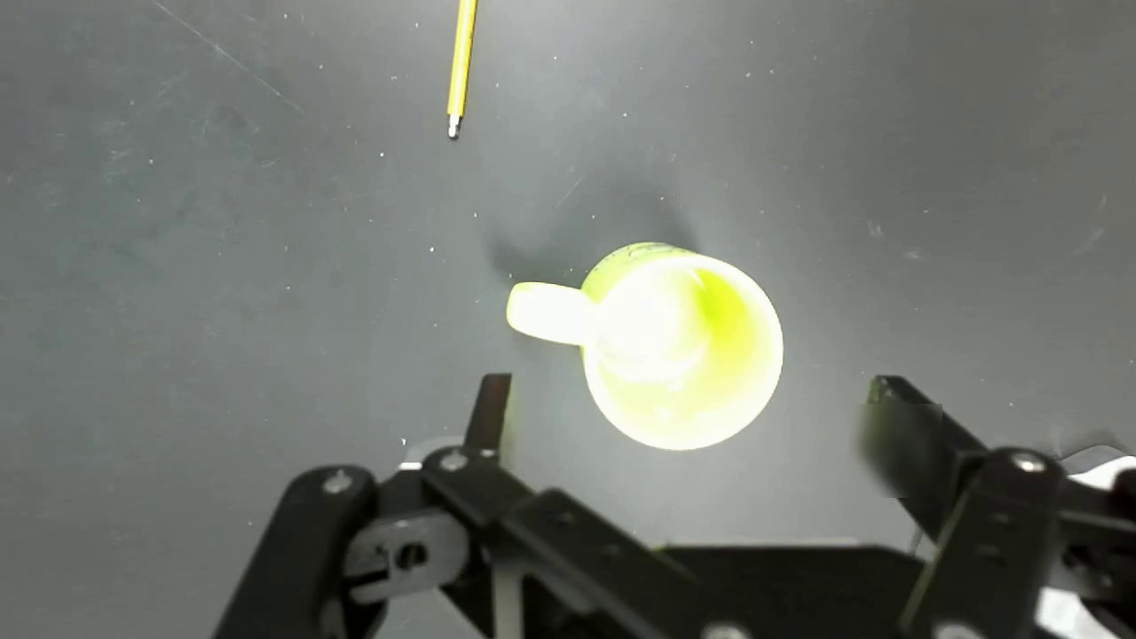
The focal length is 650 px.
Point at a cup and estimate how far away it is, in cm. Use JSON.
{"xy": [684, 354], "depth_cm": 37.1}
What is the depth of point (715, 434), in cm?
28.8
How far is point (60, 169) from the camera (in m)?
0.344
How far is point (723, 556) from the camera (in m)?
0.096
